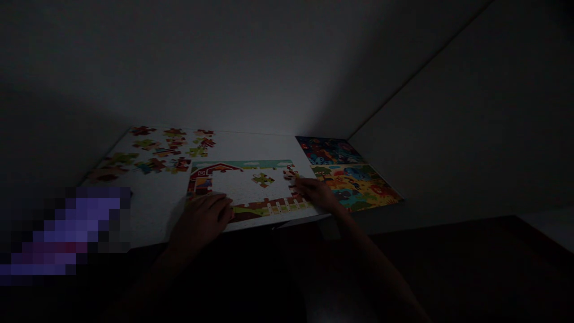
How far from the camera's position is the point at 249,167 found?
1.458 feet

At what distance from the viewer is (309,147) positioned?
626mm

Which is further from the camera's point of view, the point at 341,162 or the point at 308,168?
the point at 341,162

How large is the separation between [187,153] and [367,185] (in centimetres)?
63.8

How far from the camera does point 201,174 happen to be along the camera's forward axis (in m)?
0.381

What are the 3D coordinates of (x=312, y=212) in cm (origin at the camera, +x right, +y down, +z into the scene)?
(7.6, 18.1, 37.7)

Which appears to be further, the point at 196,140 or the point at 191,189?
the point at 196,140

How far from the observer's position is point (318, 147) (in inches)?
25.63

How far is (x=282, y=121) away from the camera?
0.632 metres

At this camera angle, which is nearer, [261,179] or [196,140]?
[261,179]

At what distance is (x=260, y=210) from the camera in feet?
1.129

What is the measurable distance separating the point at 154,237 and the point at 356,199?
0.518 m

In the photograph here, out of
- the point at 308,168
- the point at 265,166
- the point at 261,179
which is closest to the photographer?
the point at 261,179

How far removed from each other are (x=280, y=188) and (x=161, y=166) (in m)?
0.329

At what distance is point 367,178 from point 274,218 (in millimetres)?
437

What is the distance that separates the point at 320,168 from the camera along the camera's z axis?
1.749 feet

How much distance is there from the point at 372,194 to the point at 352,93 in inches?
20.75

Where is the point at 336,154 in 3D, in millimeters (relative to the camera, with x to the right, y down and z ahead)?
(237, -45, 639)

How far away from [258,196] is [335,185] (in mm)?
274

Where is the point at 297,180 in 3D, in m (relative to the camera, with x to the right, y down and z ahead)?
(0.041, 0.077, 0.436)

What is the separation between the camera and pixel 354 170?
0.587 m

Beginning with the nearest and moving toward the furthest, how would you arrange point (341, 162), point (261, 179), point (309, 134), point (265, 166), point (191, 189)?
1. point (191, 189)
2. point (261, 179)
3. point (265, 166)
4. point (341, 162)
5. point (309, 134)

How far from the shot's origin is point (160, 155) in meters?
0.398
